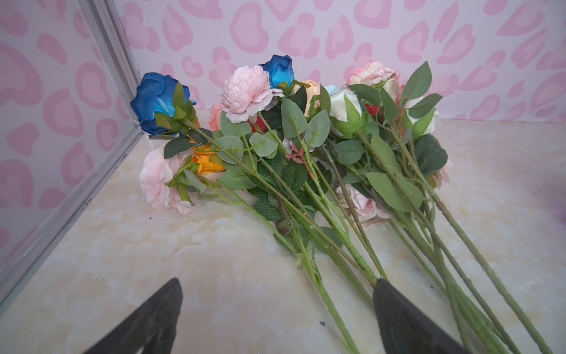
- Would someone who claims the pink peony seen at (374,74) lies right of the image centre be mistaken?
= no
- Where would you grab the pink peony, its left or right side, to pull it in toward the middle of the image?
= left
